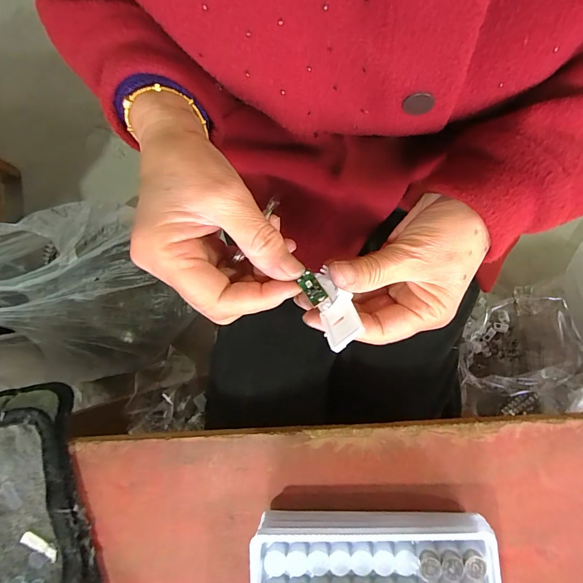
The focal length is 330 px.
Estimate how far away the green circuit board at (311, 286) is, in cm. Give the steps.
Edges: (304, 271), (323, 302)
Physical size ≈ 1.9 cm
Size in the image = √((323 − 304)² + (302 − 271)²) = 36 px
Distance = focal length × physical size ÷ size in the image = 330 × 1.9 ÷ 36 = 17.4 cm
